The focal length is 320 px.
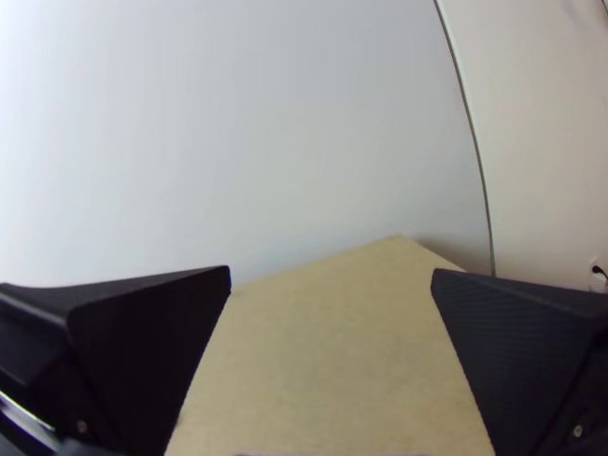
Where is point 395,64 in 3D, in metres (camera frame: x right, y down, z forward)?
(0.182, -0.331, 0.570)

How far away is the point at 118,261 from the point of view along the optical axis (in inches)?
22.38

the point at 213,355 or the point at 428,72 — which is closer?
the point at 213,355

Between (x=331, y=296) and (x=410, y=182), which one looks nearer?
(x=331, y=296)

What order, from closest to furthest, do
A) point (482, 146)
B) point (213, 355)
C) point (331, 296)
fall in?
point (213, 355), point (331, 296), point (482, 146)

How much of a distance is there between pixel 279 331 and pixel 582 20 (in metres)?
1.314

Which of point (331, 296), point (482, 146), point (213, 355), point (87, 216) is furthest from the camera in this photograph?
point (482, 146)

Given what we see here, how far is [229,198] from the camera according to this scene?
57.9 cm

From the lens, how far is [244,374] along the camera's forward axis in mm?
319

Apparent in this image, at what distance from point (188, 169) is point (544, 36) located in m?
0.997

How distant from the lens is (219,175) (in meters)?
0.567

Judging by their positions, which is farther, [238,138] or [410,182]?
[410,182]

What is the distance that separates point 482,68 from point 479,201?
31.9 centimetres

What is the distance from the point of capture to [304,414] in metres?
0.243

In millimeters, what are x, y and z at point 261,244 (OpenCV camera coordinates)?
(-81, 31, 605)

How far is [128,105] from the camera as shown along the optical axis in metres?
0.512

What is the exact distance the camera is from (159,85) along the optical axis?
1.685 ft

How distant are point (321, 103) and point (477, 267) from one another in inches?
20.96

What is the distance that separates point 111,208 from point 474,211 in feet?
2.561

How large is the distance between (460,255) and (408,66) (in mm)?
442

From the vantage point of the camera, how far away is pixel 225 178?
570 mm

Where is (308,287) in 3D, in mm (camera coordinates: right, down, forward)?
(6, 91, 488)

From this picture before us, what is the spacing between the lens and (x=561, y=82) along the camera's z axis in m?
0.640
